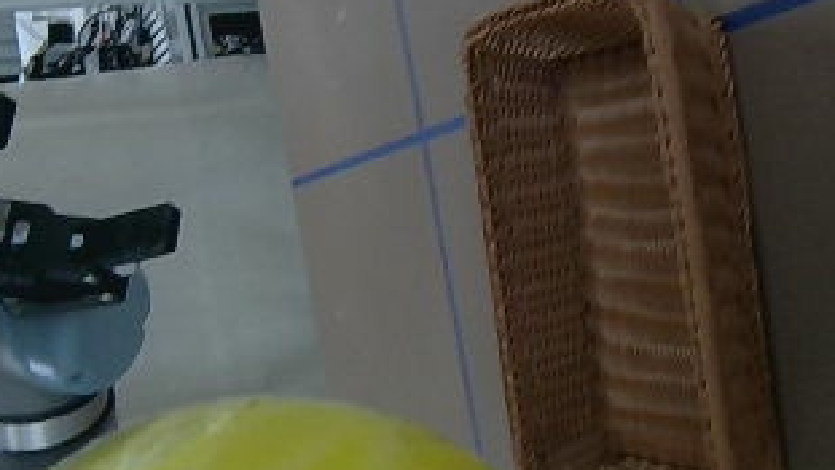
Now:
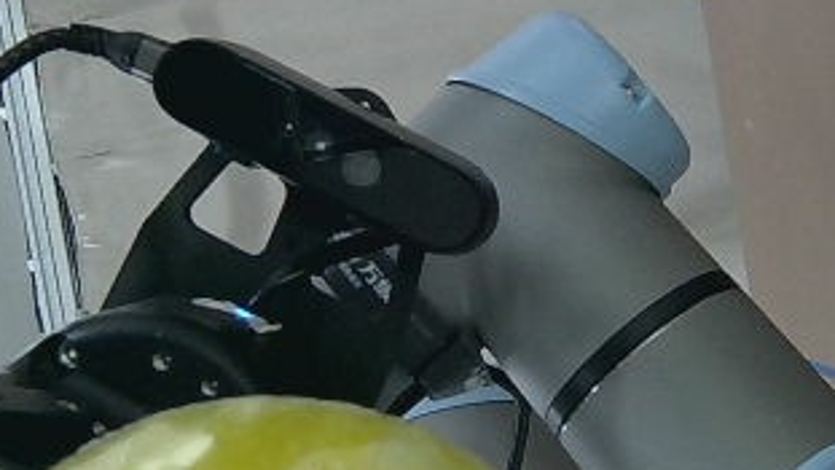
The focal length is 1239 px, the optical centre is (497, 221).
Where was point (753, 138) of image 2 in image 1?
[345, 328]
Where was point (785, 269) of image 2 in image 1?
hidden
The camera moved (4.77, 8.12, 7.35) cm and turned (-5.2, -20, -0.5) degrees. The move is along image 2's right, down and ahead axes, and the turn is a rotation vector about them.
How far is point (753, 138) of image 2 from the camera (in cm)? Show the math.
Same point in image 1: (345, 328)
Lens distortion: small
Corrected for the turn = (345, 328) rotated by (5.2, 20, 0.5) degrees = (783, 216)
Disparity in y = 216 - 138 = 78 px
Pixels from centre = 216 - 221 = -5 px
Depth = (focal length × move down - pixels from centre × move ahead) / disparity = (1239 × 8.12 - (-5) × 7.35) / 78 = (10060.68 - (-36.75)) / 78 = 10097.43 / 78 = 129.5 cm
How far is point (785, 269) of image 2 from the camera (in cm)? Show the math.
Same point in image 1: hidden, so can't triangulate
Depth ≈ 126.5 cm
